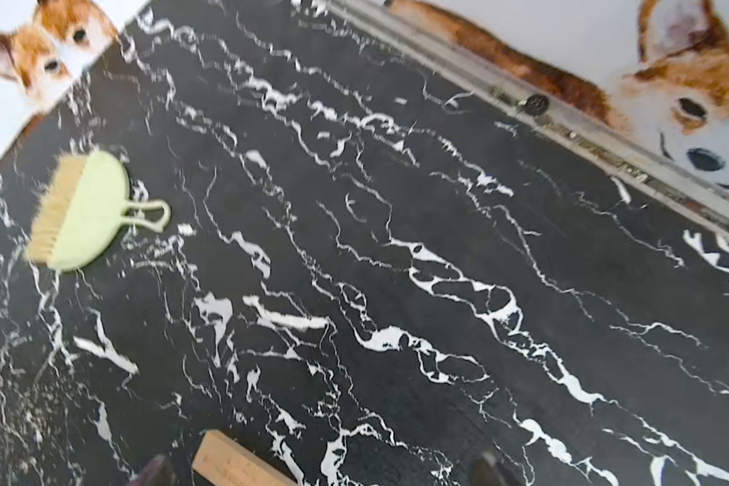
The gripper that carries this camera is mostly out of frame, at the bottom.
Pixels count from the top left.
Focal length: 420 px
Measure the gap from the fingertips to the brush. Measure in centimetres. Answer in JSON.
=> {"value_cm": 41.2}
how much further does the gripper need to advance to be level with the tan wood block @ <232, 469>
Measure in centimetres. Answer in JSON.
=> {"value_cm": 12.7}
How far should you strafe to line up with the tan wood block @ <232, 469>? Measure in centimetres. Answer in JSON. Count left as positive.
=> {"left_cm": 6.5}
